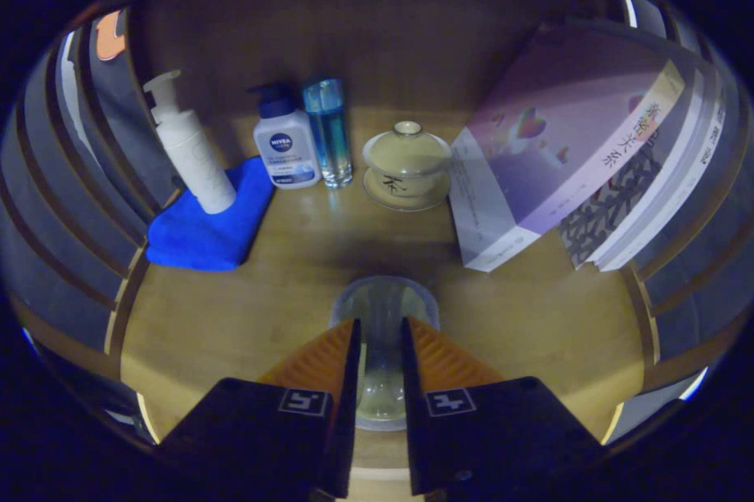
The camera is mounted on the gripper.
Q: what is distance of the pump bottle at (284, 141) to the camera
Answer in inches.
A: I'd estimate 9.0 in.
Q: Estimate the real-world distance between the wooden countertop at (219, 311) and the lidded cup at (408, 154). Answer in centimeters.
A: Just about 22.6 cm.
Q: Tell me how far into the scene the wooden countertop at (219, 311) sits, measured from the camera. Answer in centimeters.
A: Close to 17.8 cm.
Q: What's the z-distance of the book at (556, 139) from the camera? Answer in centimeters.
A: 13.6 cm from the camera.
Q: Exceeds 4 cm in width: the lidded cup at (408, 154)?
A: yes
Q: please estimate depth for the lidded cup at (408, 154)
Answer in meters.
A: Approximately 0.220 m.
